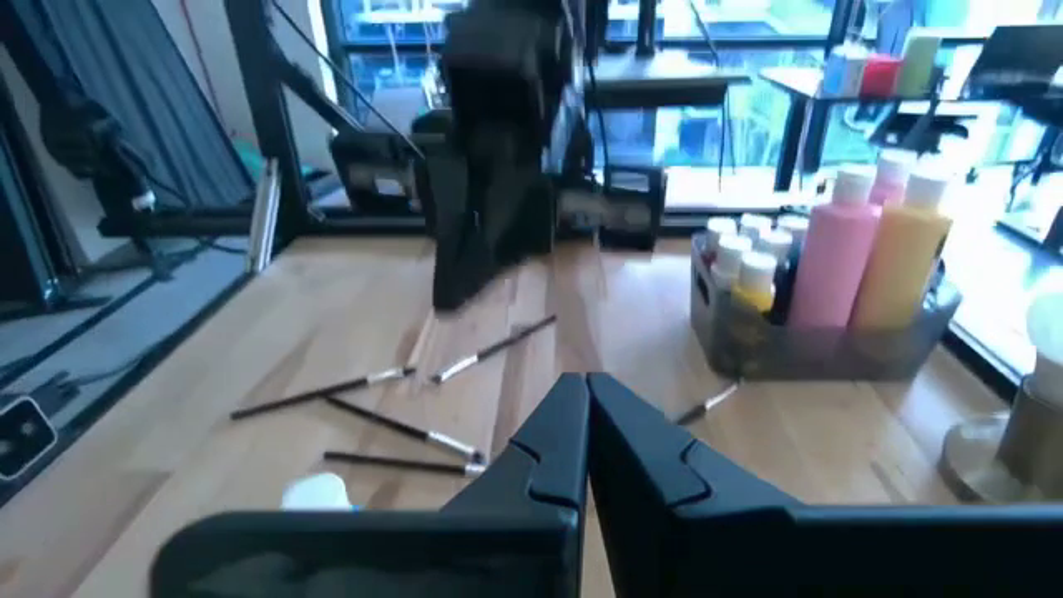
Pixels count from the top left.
[INFO] real length of the tall pink bottle @ column 842, row 223: 12.7 centimetres.
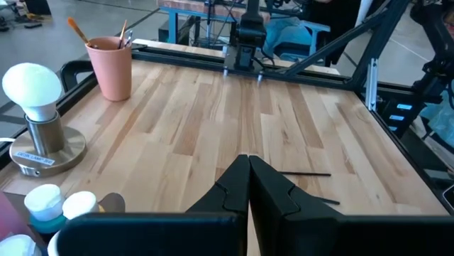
[INFO] real length of the cup @ column 111, row 59: 13.6 centimetres.
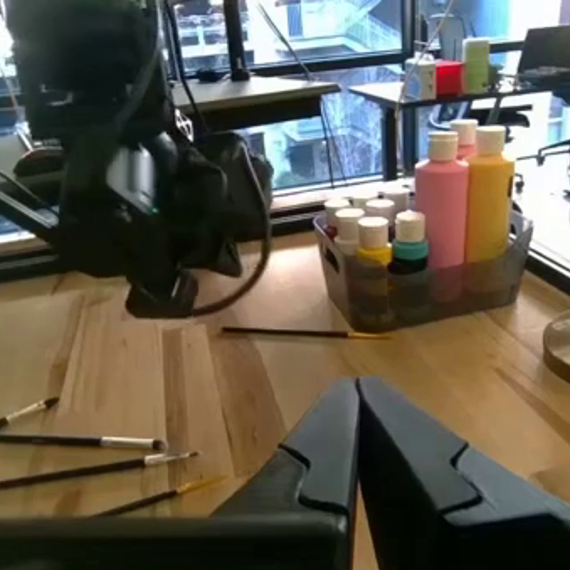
[INFO] real length of the yellow bottle @ column 490, row 165: 12.3 centimetres.
